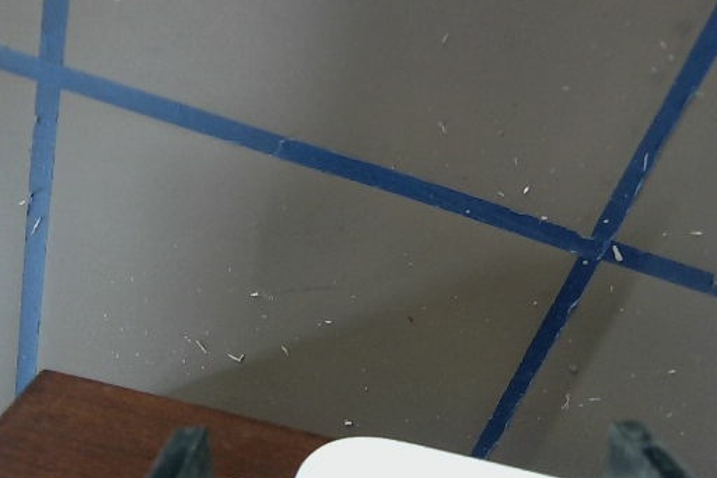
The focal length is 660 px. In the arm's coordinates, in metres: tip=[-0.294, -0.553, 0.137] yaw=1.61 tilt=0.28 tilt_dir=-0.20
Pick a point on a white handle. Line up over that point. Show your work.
White handle: pixel (373, 471)
Going straight down, the gripper lands at: (405, 429)
Error right in the picture ≈ -0.008 m
Error up in the picture ≈ -0.003 m
Picture right, in the arm's axes = (cos(yaw), sin(yaw)) = (cos(1.61), sin(1.61)) = (-0.039, 0.999)
Picture up, in the arm's axes = (-sin(yaw), cos(yaw)) = (-0.999, -0.039)
Move = error right × picture right + error up × picture up = -0.008 × (-0.039, 0.999) + (-0.003) × (-0.999, -0.039) = (0.003, -0.008) m
New position = tip + move = (-0.294, -0.553) + (0.003, -0.008) = (-0.291, -0.561) m
Distance to move = √(0.003² + (-0.008)²) = 0.009 m
Already lined up (within 0.02 m)? 0.009 < 0.02, so yes
